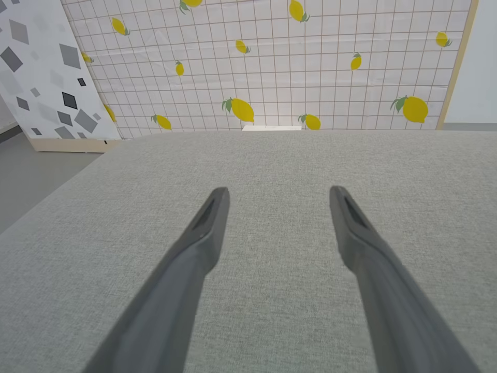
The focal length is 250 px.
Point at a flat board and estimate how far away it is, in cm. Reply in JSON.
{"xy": [270, 62], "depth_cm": 82.6}
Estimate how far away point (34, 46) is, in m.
0.926
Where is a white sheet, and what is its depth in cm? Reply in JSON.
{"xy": [36, 72], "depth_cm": 99.5}
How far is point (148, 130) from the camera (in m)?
1.068
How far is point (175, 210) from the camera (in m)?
0.274
